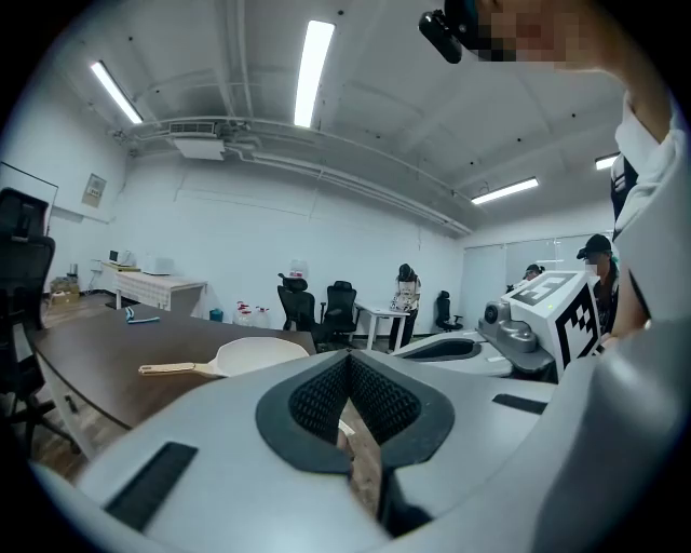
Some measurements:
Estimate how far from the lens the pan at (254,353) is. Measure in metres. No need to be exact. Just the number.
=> 0.54
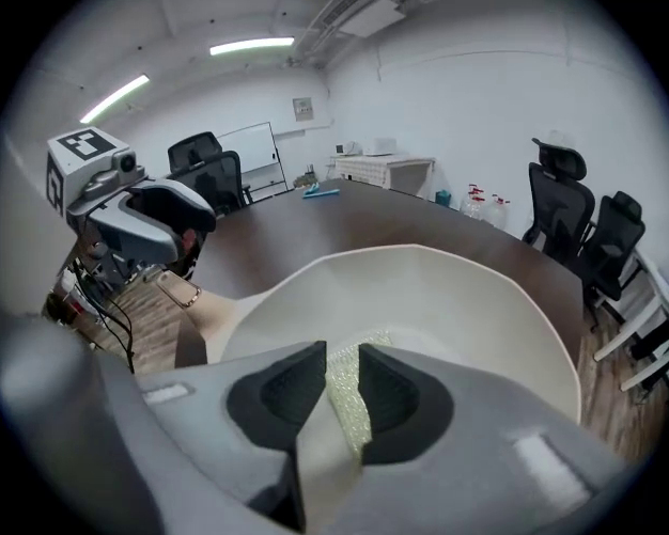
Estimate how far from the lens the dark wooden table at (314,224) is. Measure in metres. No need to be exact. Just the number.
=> 0.50
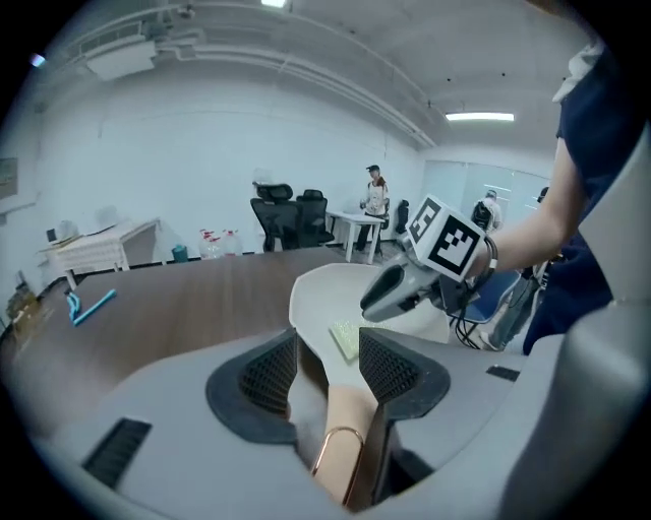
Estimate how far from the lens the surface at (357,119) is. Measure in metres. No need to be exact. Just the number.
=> 2.58
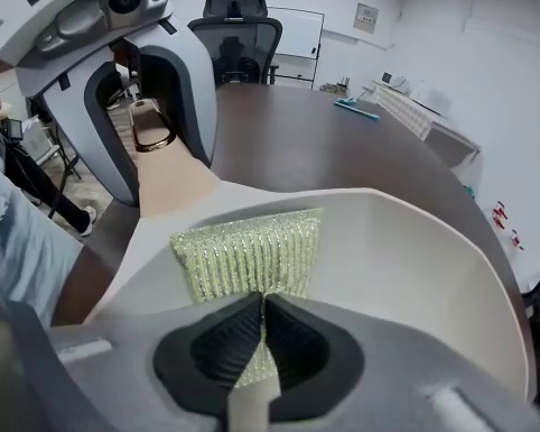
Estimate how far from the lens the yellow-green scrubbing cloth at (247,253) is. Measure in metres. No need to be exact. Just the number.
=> 0.11
